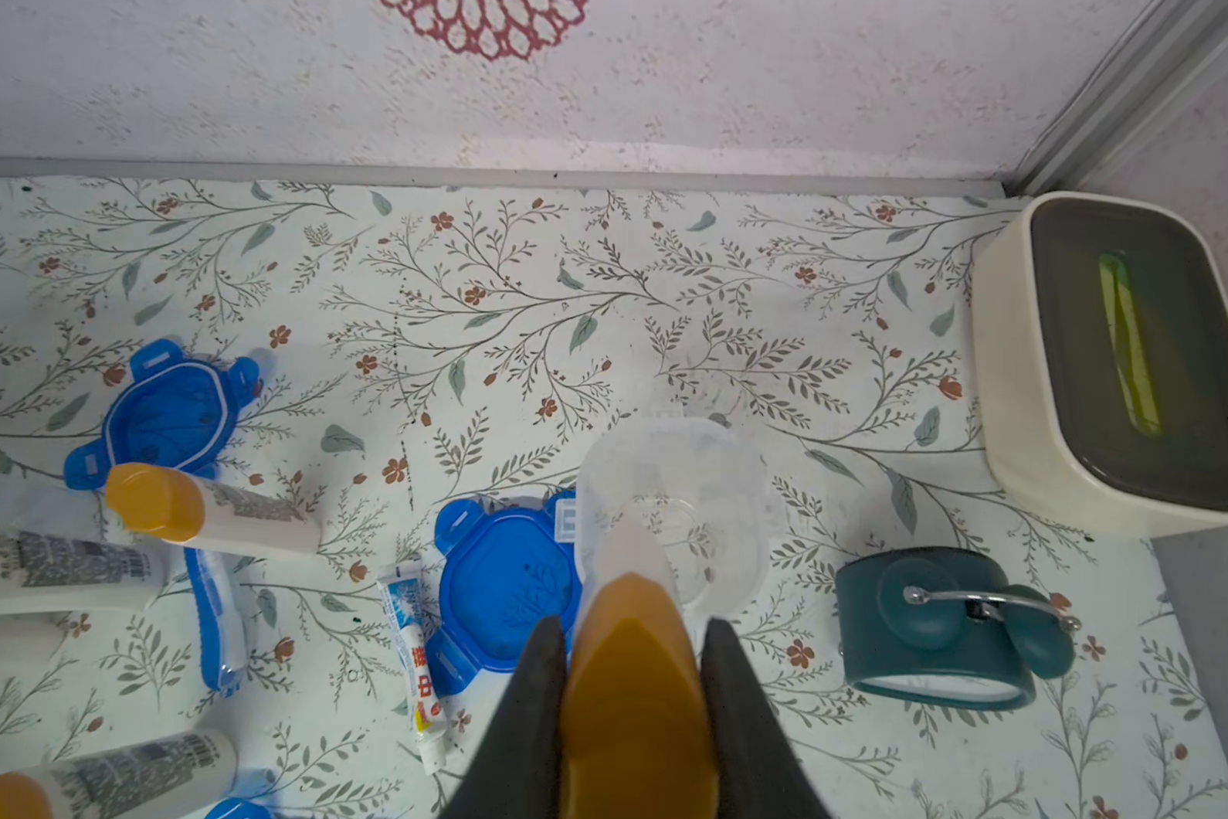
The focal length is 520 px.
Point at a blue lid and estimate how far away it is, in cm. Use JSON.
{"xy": [174, 419], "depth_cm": 36.8}
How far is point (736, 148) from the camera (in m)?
0.471
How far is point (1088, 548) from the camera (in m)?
0.330
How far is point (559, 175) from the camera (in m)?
0.477
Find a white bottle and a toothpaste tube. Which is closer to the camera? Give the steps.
White bottle: pixel (174, 506), depth ≈ 23.0 cm
Toothpaste tube: pixel (401, 580), depth ≈ 32.1 cm
Compare the depths: 23.0 < 32.1
Closer to the camera: white bottle
